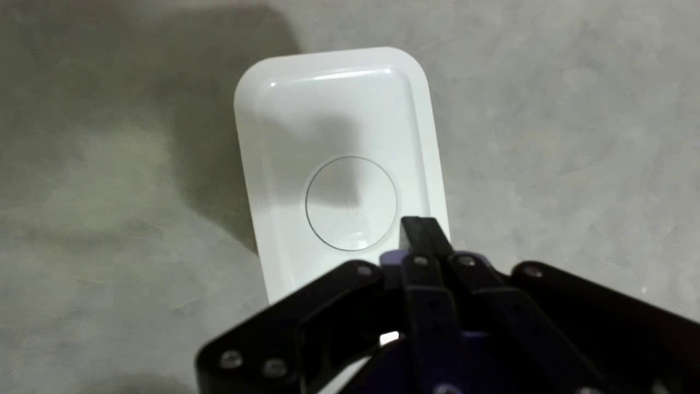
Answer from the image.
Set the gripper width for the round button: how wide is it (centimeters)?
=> 4.9 cm.
